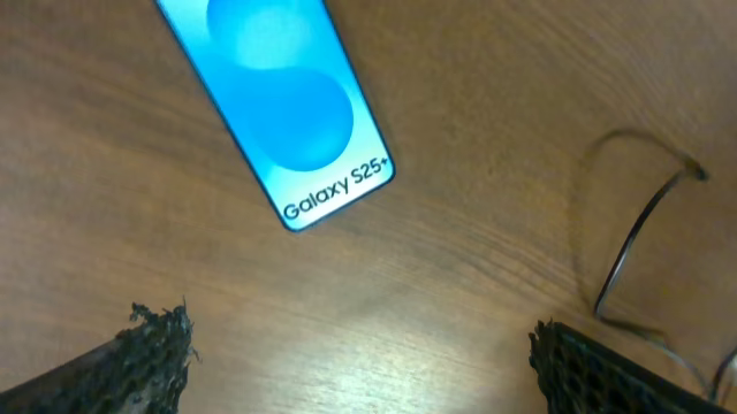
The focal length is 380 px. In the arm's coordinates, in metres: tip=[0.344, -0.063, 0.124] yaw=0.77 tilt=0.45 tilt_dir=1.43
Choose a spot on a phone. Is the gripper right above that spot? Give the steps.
Phone: at (276, 109)
Going straight down, the gripper lands at: (288, 226)
Offset right in the image: about -0.003 m
Offset up in the image: about 0.064 m
Image right, in the arm's axes = (cos(yaw), sin(yaw)) = (cos(0.77), sin(0.77)) = (0.718, 0.696)
Image up, in the arm's axes = (-sin(yaw), cos(yaw)) = (-0.696, 0.718)
Move = offset right * image right + offset up * image up = -0.003 * (0.718, 0.696) + 0.064 * (-0.696, 0.718) = (-0.047, 0.044) m
Target = tip + move = (0.344, -0.063) + (-0.047, 0.044) = (0.297, -0.019) m
Distance to move = sqrt((-0.047)^2 + 0.044^2) = 0.064 m
Lined up (within 0.02 m)? 0.064 >= 0.02, so no
